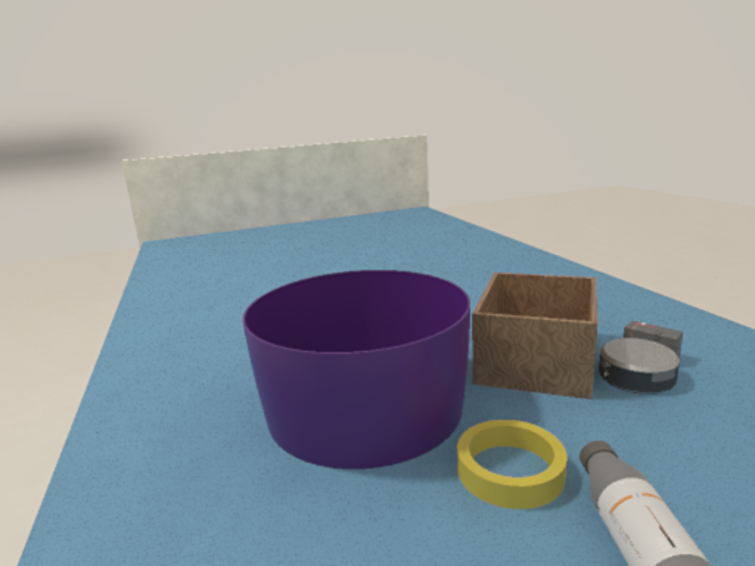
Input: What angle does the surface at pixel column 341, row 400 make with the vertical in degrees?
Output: 4 degrees
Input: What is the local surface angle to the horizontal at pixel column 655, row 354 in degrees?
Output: 0 degrees
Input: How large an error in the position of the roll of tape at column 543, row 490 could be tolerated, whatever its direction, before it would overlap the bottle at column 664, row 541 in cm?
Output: 1 cm
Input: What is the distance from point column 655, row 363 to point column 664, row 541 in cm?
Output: 29 cm
